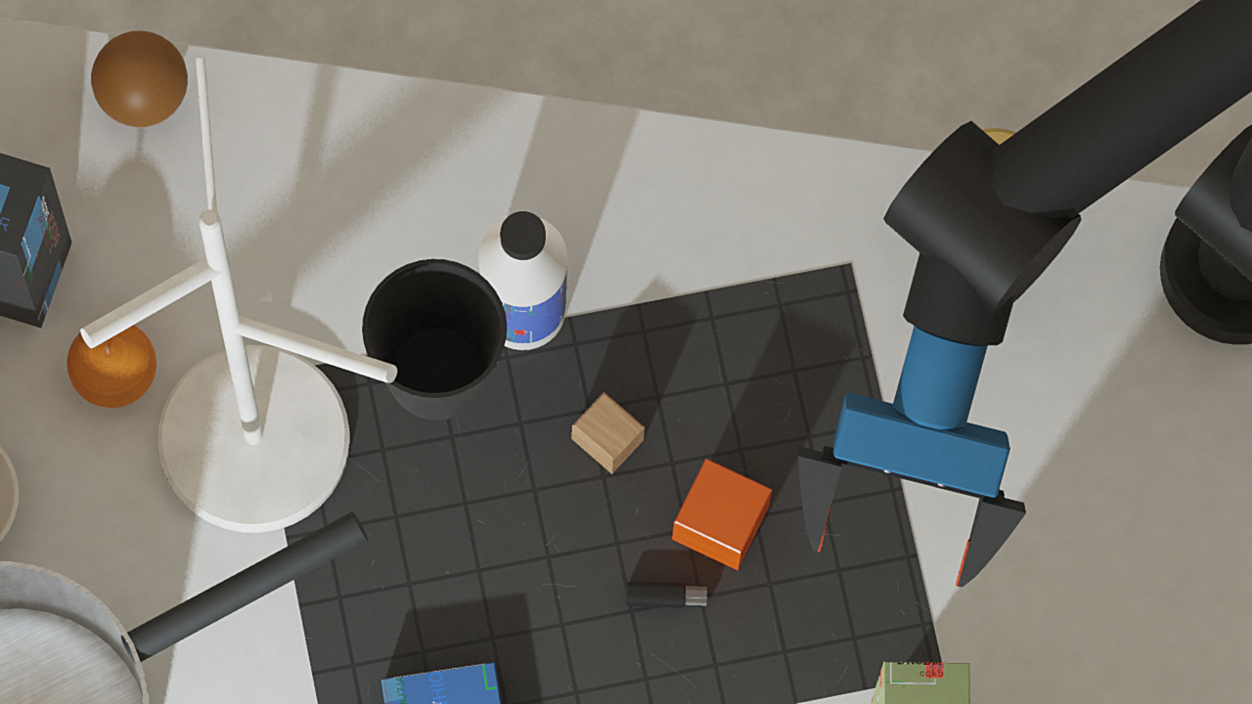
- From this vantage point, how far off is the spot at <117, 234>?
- 3.41 metres
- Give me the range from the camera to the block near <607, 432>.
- 3.34 metres
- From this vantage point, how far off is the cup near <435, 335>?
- 3.16 metres
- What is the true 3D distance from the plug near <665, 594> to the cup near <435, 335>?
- 0.29 metres
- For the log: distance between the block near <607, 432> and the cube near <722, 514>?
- 0.10 metres
